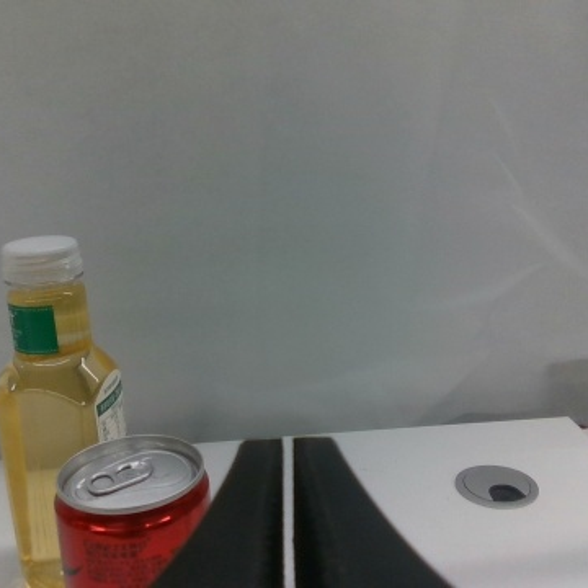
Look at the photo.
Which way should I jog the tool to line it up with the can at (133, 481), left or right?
Left.
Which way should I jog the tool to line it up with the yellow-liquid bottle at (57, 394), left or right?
Left.
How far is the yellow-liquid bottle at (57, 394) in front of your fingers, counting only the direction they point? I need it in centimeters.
25.0 centimeters.
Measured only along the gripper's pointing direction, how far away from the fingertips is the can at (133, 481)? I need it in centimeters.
12.4 centimeters.
